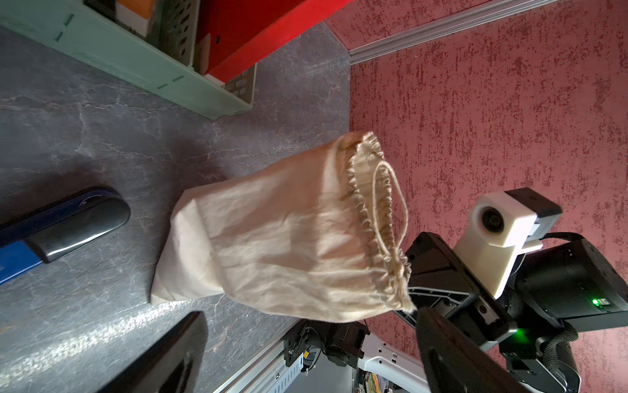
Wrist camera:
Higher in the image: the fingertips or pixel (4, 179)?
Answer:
pixel (4, 179)
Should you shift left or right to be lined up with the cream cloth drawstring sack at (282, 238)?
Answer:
left
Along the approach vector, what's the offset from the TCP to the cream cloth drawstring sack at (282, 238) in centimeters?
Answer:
6.6
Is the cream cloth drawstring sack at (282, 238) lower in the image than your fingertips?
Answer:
no
